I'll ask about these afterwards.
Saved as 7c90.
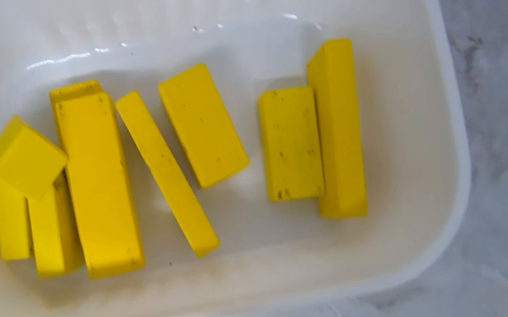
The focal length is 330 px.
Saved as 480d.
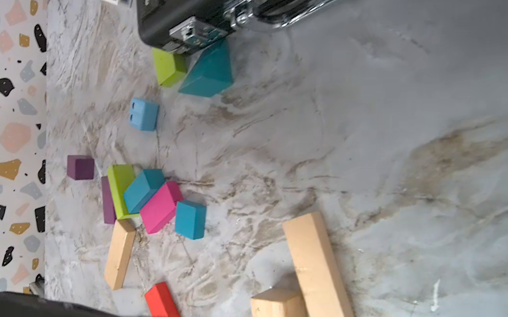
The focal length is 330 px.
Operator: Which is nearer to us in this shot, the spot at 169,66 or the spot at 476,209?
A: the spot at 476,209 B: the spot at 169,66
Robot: A
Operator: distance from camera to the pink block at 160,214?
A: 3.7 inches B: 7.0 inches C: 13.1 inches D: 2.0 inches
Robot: C
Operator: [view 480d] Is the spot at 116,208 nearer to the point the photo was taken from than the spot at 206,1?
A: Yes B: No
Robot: B
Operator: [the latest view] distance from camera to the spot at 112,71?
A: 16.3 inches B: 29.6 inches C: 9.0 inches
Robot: A
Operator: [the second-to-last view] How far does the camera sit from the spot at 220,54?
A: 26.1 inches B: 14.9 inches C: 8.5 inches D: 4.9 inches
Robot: C
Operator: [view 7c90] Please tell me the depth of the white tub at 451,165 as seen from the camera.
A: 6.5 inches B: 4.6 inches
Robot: A
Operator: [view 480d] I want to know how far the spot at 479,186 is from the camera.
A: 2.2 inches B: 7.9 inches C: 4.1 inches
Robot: B
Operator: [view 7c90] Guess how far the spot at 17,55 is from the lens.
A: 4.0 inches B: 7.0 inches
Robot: B
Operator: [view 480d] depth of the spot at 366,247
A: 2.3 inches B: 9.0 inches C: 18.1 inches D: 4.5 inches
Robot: B
